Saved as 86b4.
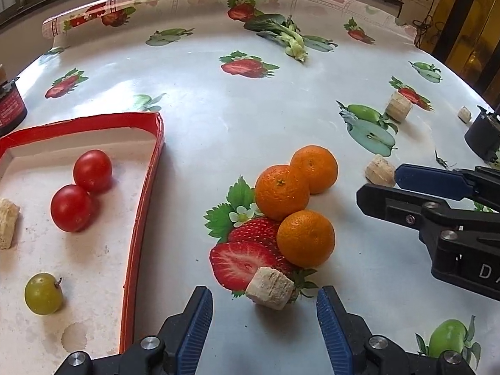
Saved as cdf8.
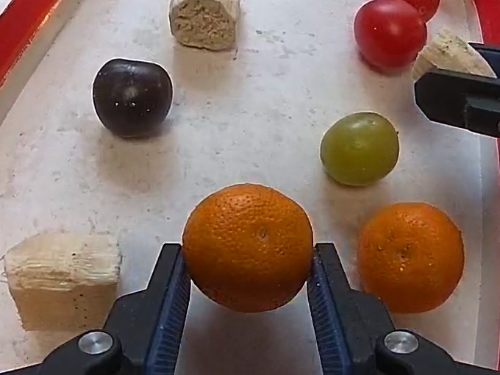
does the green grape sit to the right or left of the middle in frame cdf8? right
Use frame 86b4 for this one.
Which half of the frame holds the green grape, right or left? left
